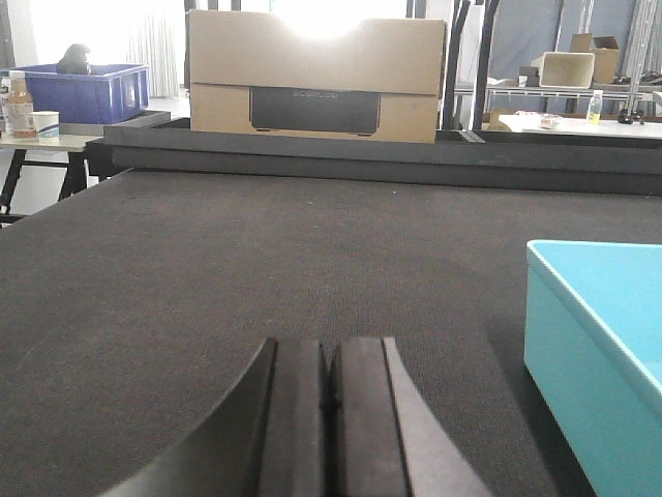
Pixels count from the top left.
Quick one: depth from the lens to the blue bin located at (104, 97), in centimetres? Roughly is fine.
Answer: about 153 centimetres
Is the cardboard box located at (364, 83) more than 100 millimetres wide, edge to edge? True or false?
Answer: true
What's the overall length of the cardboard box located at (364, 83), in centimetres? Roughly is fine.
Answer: about 45 centimetres
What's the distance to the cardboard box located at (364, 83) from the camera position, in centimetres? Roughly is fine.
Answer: about 93 centimetres
